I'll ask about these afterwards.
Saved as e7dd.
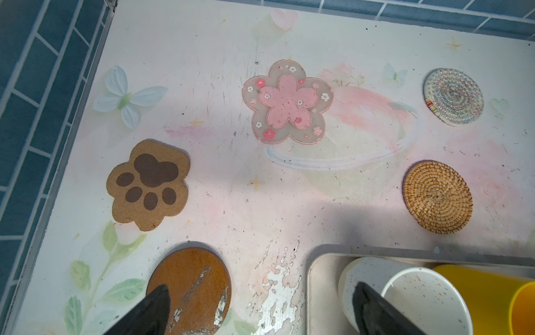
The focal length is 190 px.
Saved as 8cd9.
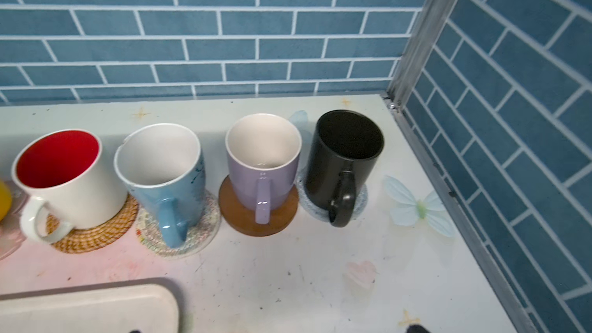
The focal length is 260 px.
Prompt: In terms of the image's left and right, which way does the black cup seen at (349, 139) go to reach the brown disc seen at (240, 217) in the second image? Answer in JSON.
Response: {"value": "left"}

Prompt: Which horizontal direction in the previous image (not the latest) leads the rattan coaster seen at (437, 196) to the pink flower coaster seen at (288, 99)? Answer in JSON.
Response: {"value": "left"}

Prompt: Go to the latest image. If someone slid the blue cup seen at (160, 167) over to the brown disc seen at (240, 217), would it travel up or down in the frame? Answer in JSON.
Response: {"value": "down"}

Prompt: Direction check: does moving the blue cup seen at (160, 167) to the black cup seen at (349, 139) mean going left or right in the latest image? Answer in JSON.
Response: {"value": "right"}

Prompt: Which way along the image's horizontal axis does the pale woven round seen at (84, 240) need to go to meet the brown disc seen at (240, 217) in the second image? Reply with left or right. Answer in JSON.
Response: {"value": "right"}

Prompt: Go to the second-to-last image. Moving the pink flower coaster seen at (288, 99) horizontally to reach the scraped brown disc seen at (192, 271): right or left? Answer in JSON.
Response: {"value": "left"}

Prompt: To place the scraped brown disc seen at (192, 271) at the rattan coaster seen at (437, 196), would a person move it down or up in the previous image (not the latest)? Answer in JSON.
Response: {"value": "up"}

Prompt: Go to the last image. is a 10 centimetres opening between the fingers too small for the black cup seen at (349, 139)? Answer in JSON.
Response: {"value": false}

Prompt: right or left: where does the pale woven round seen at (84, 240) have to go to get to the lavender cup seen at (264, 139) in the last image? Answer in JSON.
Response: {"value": "right"}

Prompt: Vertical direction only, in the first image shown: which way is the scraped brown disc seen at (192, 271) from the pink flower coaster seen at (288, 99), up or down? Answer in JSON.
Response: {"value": "down"}

